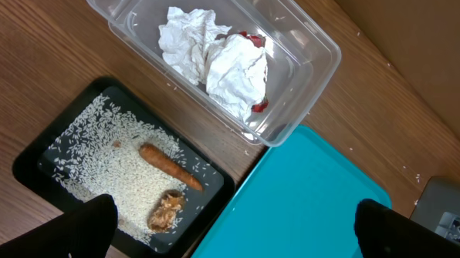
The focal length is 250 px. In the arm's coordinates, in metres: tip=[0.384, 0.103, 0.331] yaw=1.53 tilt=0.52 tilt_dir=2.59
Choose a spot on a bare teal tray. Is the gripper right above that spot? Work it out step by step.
Bare teal tray: at (286, 219)
Where the gripper would land: (181, 138)
Offset right in the picture ≈ 0.192 m
Offset up in the picture ≈ -0.152 m
Picture right, in the arm's axes = (cos(yaw), sin(yaw)) = (cos(1.53), sin(1.53)) = (0.041, 0.999)
Picture up, in the arm's axes = (-sin(yaw), cos(yaw)) = (-0.999, 0.041)
Move = offset right × picture right + offset up × picture up = 0.192 × (0.041, 0.999) + (-0.152) × (-0.999, 0.041) = (0.160, 0.186) m
Target = tip + move = (0.384, 0.103) + (0.160, 0.186) = (0.544, 0.289) m
Length of the move = √(0.160² + 0.186²) = 0.245 m
Lined up (within 0.02 m)? 0.245 ≥ 0.02, so no
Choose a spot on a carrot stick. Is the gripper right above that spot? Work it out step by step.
Carrot stick: at (153, 155)
Where the gripper would land: (181, 138)
Offset right in the picture ≈ -0.044 m
Offset up in the picture ≈ -0.023 m
Picture right, in the arm's axes = (cos(yaw), sin(yaw)) = (cos(1.53), sin(1.53)) = (0.041, 0.999)
Picture up, in the arm's axes = (-sin(yaw), cos(yaw)) = (-0.999, 0.041)
Move = offset right × picture right + offset up × picture up = -0.044 × (0.041, 0.999) + (-0.023) × (-0.999, 0.041) = (0.021, -0.045) m
Target = tip + move = (0.384, 0.103) + (0.021, -0.045) = (0.405, 0.058) m
Length of the move = √(0.021² + (-0.045)²) = 0.050 m
Lined up (within 0.02 m)? 0.050 ≥ 0.02, so no
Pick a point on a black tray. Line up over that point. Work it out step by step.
Black tray: at (32, 165)
Where the gripper would land: (181, 138)
Offset right in the picture ≈ -0.214 m
Offset up in the picture ≈ -0.037 m
Picture right, in the arm's axes = (cos(yaw), sin(yaw)) = (cos(1.53), sin(1.53)) = (0.041, 0.999)
Picture up, in the arm's axes = (-sin(yaw), cos(yaw)) = (-0.999, 0.041)
Move = offset right × picture right + offset up × picture up = -0.214 × (0.041, 0.999) + (-0.037) × (-0.999, 0.041) = (0.028, -0.215) m
Target = tip + move = (0.384, 0.103) + (0.028, -0.215) = (0.412, -0.112) m
Length of the move = √(0.028² + (-0.215)²) = 0.217 m
Already lined up (within 0.02 m)? 0.217 ≥ 0.02, so no
